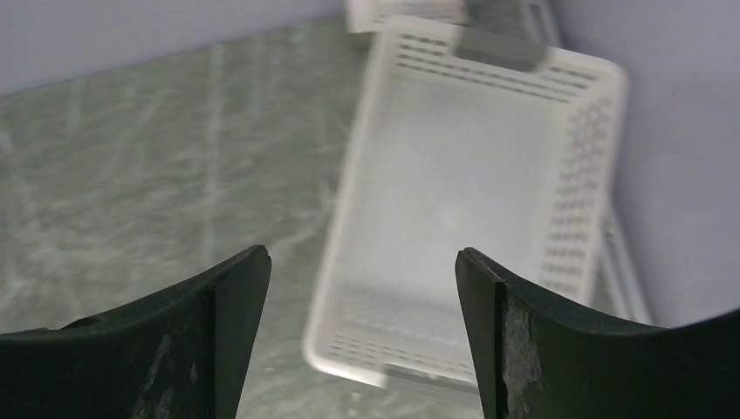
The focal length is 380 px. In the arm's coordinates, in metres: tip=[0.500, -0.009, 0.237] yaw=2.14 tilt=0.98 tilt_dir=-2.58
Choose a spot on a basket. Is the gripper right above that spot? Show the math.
Basket: at (479, 165)
Going straight down, the gripper lands at: (370, 252)
Offset right in the image ≈ 0.112 m
Offset up in the image ≈ 0.088 m
Image right, in the arm's axes = (cos(yaw), sin(yaw)) = (cos(2.14), sin(2.14)) = (-0.539, 0.842)
Image up, in the arm's axes = (-sin(yaw), cos(yaw)) = (-0.842, -0.539)
Move = offset right × image right + offset up × image up = 0.112 × (-0.539, 0.842) + 0.088 × (-0.842, -0.539) = (-0.134, 0.047) m
New position = tip + move = (0.500, -0.009) + (-0.134, 0.047) = (0.366, 0.038) m
Distance to move = √((-0.134)² + 0.047²) = 0.142 m
Lined up (within 0.02 m)? 0.142 ≥ 0.02, so no
